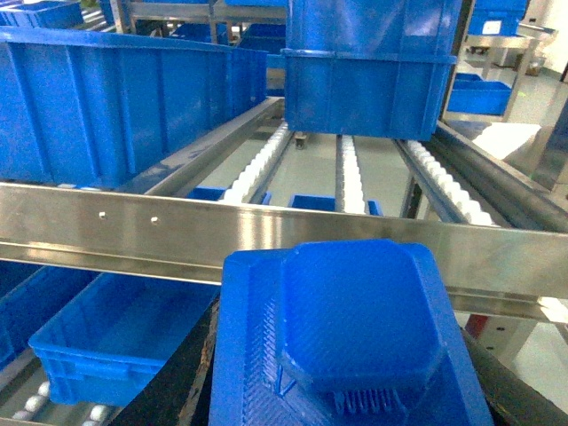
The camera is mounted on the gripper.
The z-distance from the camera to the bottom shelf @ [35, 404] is 73.2 centimeters.
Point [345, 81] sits 73.9 centimeters from the camera.
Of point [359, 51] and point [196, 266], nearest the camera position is point [196, 266].
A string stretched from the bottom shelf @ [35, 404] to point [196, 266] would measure 63.2 centimeters.
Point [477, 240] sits 33.9 centimeters from the camera.
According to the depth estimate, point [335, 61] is 72.6 centimeters from the camera.
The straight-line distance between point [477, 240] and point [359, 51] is 52.1 centimeters.
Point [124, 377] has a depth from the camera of 64.7 centimeters.
